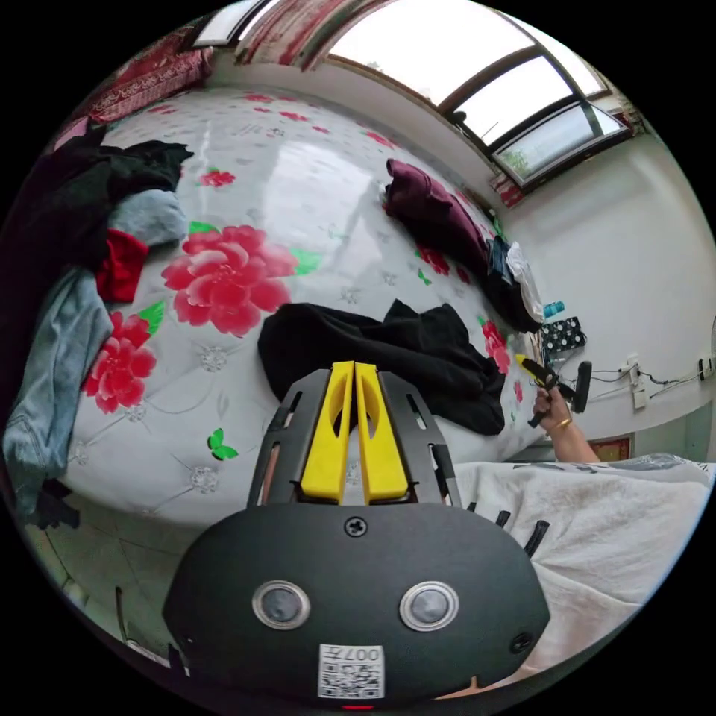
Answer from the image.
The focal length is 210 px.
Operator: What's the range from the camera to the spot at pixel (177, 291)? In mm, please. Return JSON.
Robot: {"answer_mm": 245}
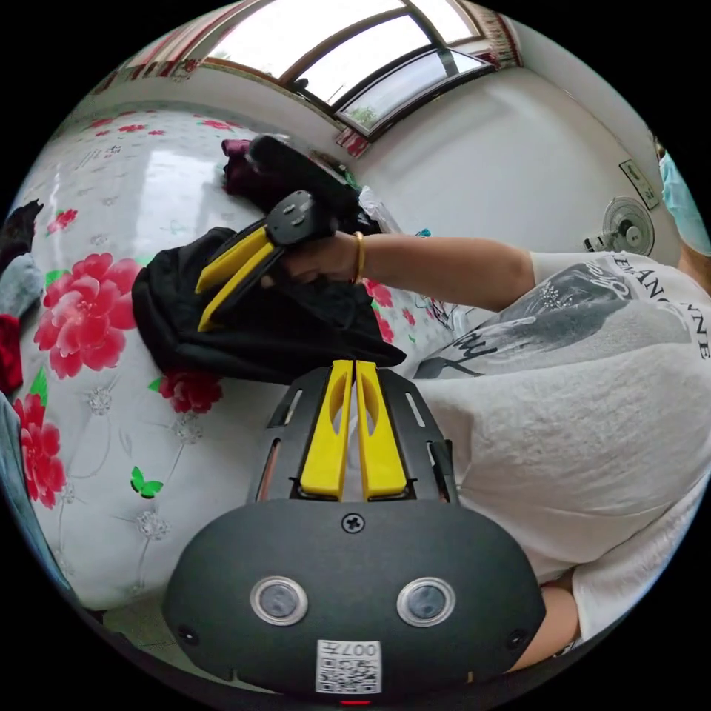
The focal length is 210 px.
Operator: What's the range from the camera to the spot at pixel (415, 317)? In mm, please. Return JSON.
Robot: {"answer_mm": 1055}
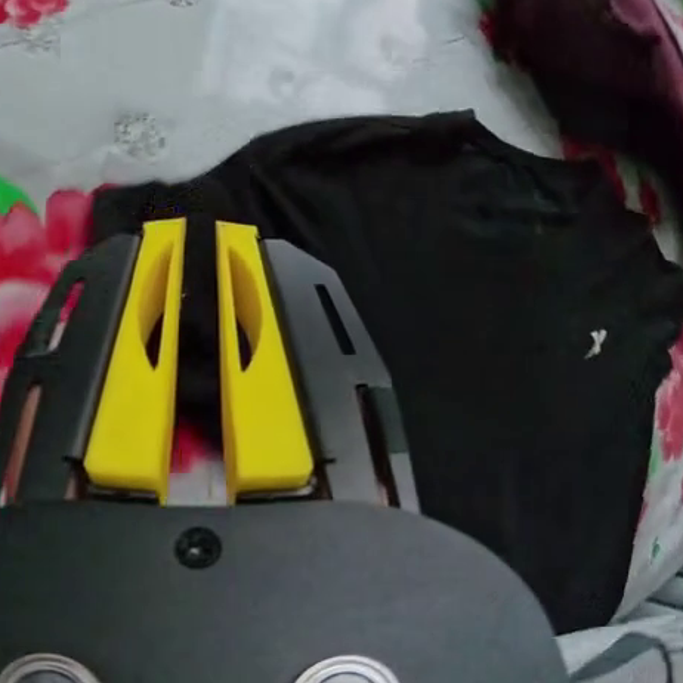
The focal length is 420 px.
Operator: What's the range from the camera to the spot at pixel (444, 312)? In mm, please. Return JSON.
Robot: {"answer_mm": 368}
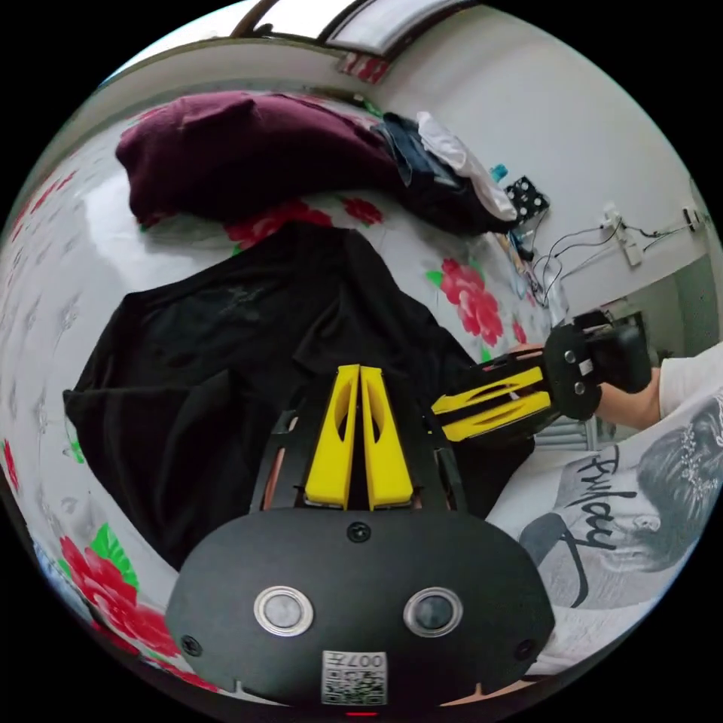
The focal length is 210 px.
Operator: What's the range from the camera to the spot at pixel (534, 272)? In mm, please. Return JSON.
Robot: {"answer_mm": 1012}
